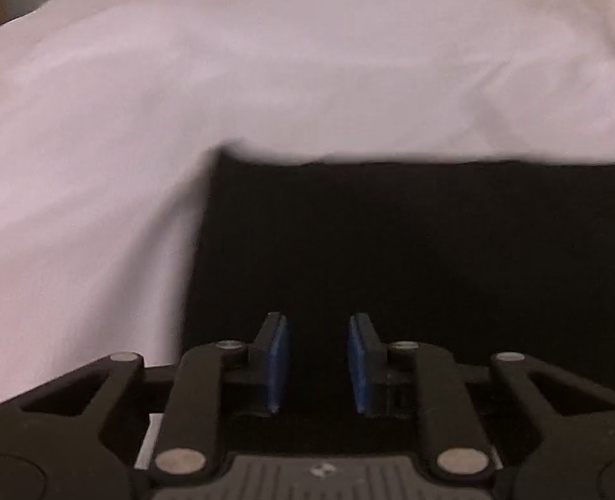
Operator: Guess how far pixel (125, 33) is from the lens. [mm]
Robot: 556
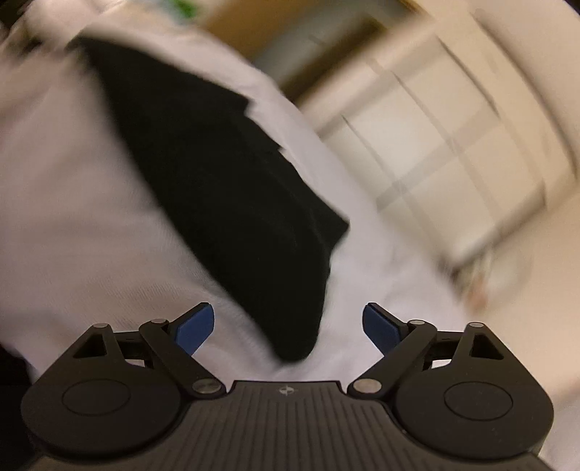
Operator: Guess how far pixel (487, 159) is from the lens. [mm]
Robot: 1982
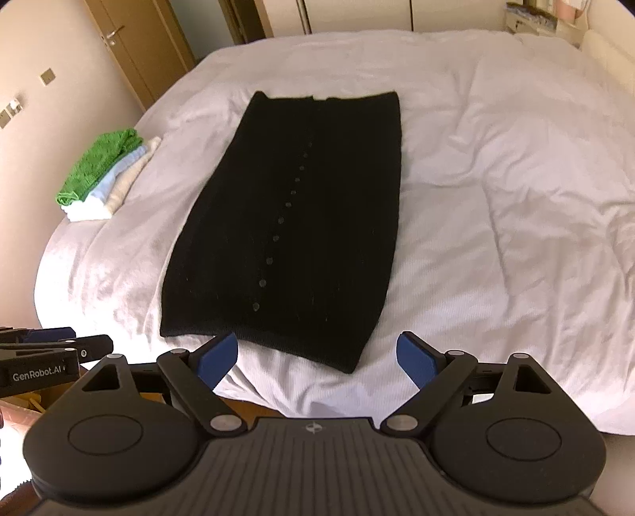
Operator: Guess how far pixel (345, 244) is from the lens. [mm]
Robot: 465
